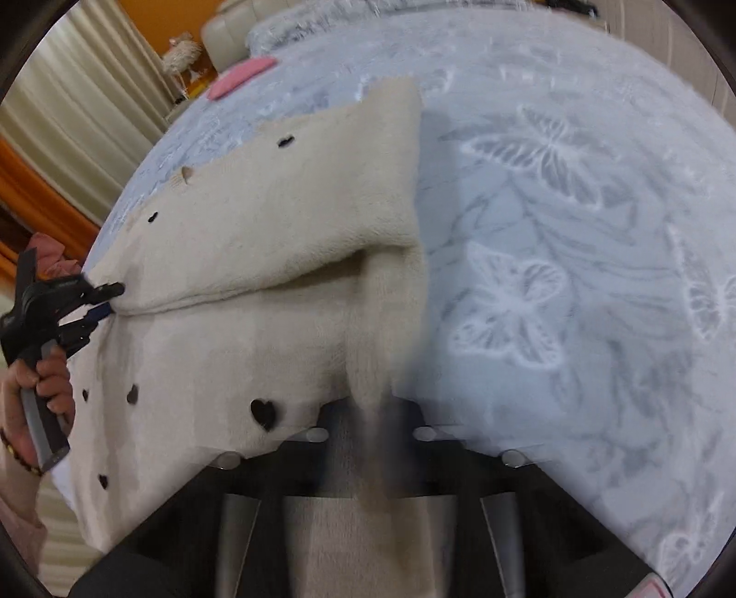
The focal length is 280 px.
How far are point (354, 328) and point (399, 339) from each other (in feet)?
0.078

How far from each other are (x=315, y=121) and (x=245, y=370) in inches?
9.83

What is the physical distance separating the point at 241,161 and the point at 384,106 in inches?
6.85

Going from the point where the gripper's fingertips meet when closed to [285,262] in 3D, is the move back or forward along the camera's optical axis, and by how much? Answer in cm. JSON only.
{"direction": "forward", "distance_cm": 2.2}

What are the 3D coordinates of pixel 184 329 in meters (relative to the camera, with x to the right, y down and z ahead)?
(-0.137, 0.014, 0.179)

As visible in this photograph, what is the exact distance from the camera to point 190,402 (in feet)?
0.494

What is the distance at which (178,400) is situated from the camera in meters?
0.154

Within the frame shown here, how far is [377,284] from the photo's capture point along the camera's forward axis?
0.450 ft

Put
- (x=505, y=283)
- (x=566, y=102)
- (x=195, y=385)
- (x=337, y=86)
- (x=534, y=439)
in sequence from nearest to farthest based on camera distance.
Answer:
(x=534, y=439)
(x=505, y=283)
(x=195, y=385)
(x=566, y=102)
(x=337, y=86)

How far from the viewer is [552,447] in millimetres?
96

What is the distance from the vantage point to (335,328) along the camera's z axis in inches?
5.60

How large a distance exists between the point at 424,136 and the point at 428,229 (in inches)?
4.11

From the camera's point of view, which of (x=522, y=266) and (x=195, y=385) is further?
(x=195, y=385)

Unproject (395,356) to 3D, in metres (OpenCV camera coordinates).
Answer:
(0.011, 0.020, 0.123)

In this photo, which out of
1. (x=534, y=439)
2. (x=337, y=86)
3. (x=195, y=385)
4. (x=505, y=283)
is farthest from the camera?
(x=337, y=86)

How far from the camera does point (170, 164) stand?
16.68 inches

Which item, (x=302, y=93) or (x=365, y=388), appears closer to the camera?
(x=365, y=388)

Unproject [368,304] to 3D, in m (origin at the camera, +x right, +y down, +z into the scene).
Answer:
(-0.001, -0.003, 0.137)

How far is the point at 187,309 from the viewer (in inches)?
7.32

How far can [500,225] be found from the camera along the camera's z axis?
0.146m

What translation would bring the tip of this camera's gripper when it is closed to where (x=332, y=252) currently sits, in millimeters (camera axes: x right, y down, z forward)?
(-20, -65, 11)

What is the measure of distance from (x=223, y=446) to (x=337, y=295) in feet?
0.350

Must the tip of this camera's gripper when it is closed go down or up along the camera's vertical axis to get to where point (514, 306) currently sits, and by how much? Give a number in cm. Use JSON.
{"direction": "up", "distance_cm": 3.8}

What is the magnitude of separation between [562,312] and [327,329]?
120 mm

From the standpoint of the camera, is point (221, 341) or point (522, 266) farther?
point (221, 341)

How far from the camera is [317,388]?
13.1cm

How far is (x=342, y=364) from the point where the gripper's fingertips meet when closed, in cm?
1.8
